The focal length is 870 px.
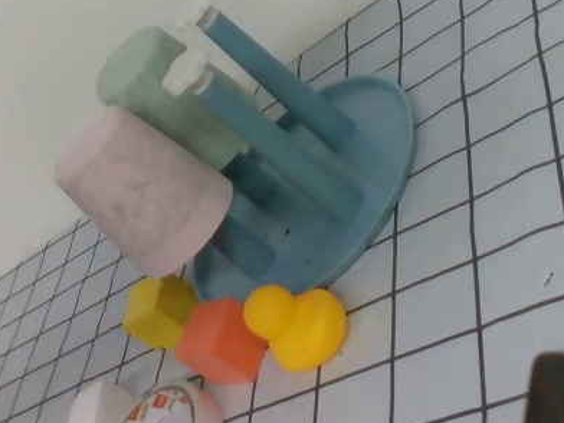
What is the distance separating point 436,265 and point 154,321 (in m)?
0.161

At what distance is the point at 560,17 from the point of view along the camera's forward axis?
412 mm

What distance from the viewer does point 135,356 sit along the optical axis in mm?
508

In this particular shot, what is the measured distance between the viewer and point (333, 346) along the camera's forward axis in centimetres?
38.4

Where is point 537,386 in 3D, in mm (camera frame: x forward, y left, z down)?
(112, -32, 22)

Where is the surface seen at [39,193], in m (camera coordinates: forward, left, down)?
(0.676, 0.191, -0.014)

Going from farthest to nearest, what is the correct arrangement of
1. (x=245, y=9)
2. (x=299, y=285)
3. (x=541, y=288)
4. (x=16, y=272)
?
(x=16, y=272), (x=245, y=9), (x=299, y=285), (x=541, y=288)

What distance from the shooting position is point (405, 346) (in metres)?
0.363

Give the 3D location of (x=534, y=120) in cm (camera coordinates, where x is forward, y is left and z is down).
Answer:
(38.5, -10.9, -4.0)

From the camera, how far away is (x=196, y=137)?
438 mm

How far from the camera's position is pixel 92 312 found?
583mm

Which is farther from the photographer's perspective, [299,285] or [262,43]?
[262,43]

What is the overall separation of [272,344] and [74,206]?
0.340 metres

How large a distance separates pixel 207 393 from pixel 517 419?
17.1 cm

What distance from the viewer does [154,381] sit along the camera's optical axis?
476 millimetres

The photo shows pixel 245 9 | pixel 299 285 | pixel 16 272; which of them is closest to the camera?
pixel 299 285

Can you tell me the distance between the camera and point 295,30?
1.858 feet

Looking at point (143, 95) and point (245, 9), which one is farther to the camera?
point (245, 9)

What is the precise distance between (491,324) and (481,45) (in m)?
0.164

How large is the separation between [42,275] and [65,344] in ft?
0.370

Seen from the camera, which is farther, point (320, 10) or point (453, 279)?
point (320, 10)

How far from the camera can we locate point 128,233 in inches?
16.11

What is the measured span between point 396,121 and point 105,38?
0.229 m
